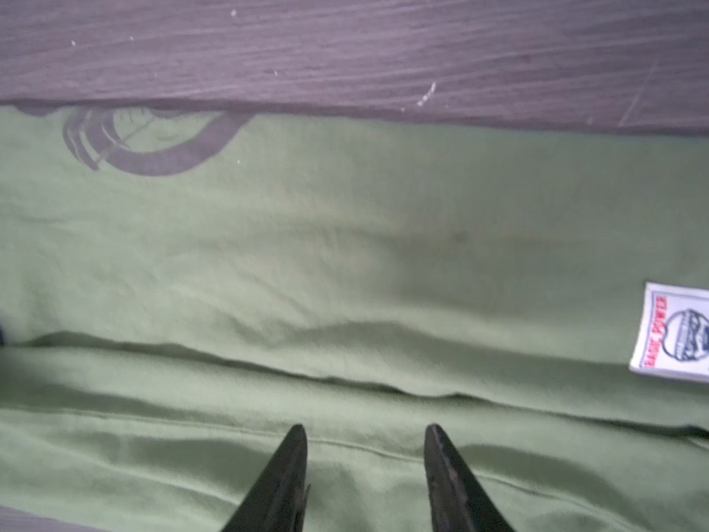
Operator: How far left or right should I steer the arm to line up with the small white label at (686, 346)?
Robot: right 14 cm
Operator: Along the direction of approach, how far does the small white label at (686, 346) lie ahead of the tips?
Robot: 4 cm
